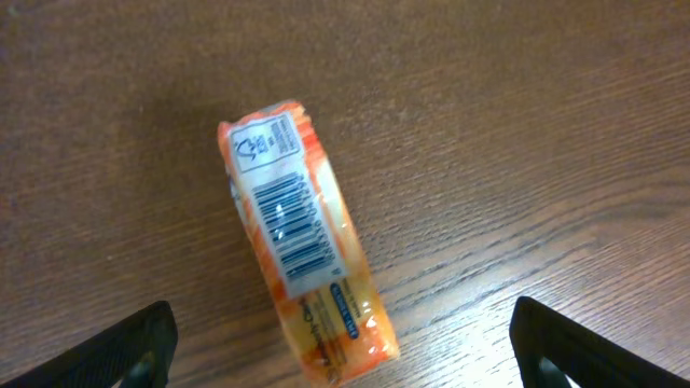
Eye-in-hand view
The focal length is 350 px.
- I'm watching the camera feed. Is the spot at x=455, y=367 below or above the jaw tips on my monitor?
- below
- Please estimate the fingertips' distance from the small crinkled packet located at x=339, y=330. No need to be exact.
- 1 centimetre
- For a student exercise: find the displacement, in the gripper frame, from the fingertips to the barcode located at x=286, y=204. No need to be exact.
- 1 centimetre left; 3 centimetres up; 1 centimetre forward
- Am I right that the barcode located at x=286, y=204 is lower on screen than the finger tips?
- no
